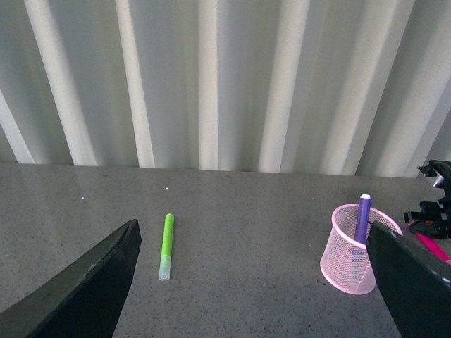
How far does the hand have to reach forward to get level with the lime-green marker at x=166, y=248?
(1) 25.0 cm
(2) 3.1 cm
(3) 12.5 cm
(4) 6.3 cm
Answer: 1
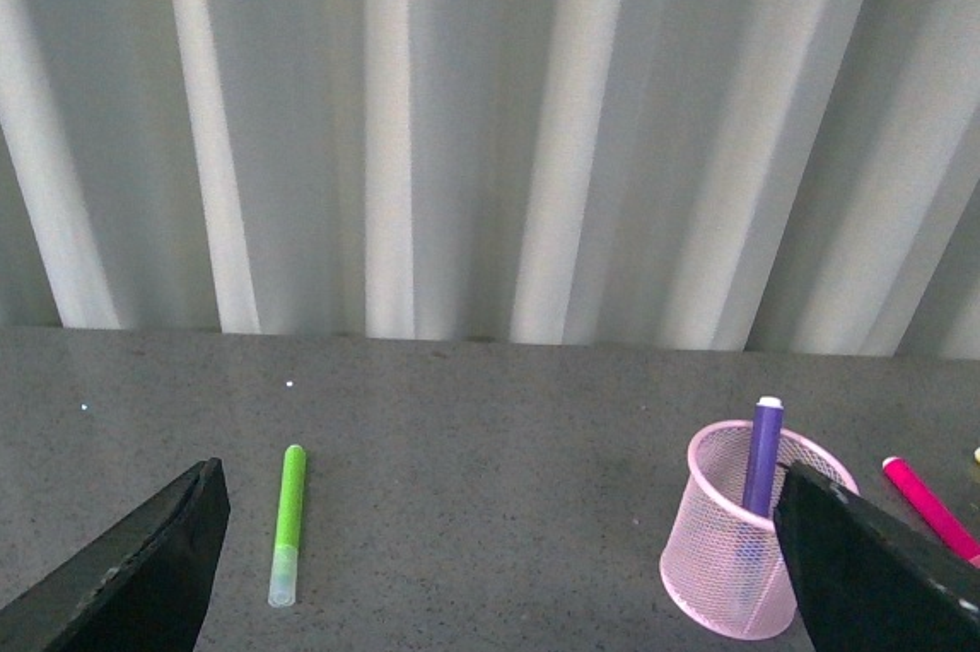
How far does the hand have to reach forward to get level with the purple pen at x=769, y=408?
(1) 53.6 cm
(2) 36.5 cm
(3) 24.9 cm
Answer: 3
